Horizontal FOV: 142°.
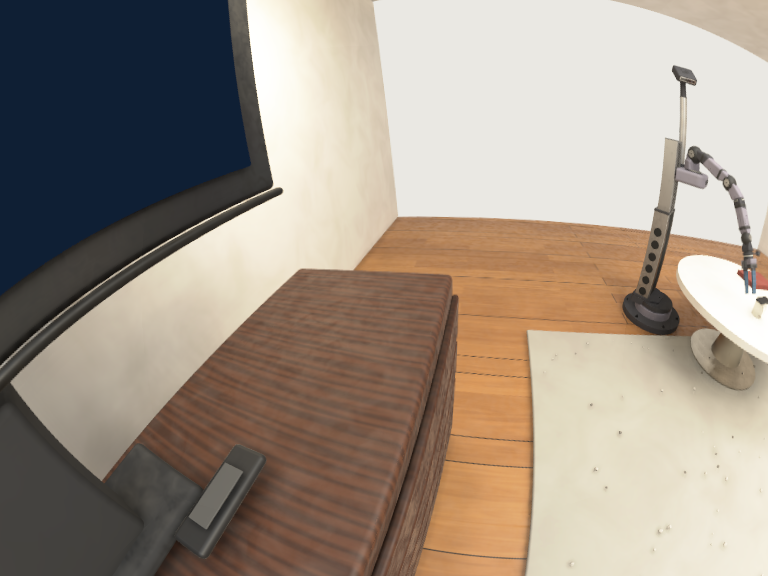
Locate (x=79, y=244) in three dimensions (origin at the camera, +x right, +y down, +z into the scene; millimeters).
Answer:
(-313, -45, 205)

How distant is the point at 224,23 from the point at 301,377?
63.8cm

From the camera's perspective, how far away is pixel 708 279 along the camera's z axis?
1.10 m

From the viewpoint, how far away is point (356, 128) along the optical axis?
253.0cm

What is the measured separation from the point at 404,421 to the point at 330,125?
87.58 inches

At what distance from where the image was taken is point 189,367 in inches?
43.28

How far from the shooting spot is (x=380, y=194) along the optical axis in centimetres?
325.2

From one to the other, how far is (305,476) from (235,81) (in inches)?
23.81

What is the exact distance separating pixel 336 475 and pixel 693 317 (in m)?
2.64

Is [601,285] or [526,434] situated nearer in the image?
[526,434]

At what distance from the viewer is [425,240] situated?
313.7 cm

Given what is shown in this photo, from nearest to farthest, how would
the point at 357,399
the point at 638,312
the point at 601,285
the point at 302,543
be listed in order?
the point at 302,543 → the point at 357,399 → the point at 638,312 → the point at 601,285

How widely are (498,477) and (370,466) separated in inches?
35.98

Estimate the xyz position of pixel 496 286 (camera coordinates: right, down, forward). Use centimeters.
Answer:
(84.4, -1.1, 221.6)

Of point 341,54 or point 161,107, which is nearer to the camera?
point 161,107

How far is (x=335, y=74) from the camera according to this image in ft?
6.72

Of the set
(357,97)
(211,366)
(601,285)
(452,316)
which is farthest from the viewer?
(357,97)

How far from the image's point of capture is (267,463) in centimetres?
39.4

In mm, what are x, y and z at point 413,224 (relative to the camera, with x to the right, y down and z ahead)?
(351, -756, 3617)

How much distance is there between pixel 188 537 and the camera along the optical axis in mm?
238

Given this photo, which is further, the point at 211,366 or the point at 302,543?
the point at 211,366

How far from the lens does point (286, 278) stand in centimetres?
177.3

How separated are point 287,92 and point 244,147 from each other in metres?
1.52
